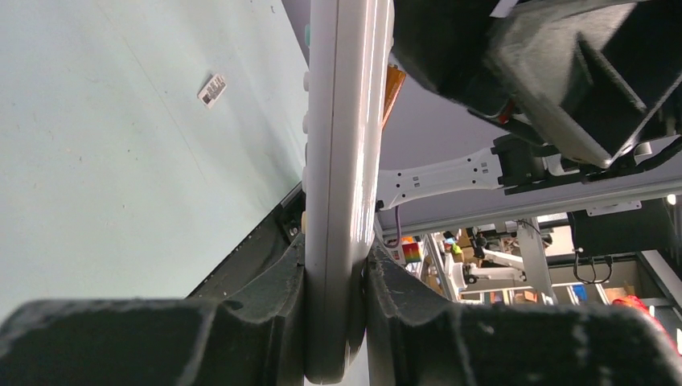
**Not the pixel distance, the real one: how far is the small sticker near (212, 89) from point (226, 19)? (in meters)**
Close to 0.146 meters.

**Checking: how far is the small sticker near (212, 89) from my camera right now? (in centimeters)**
49.5 centimeters from the camera.

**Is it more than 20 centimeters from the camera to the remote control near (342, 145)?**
no

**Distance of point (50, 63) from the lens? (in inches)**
Roughly 12.4 inches from the viewpoint.

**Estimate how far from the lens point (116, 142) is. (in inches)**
It's 14.0 inches away.

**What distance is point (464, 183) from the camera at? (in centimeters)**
Point (464, 183) sits about 53.2 centimeters away.

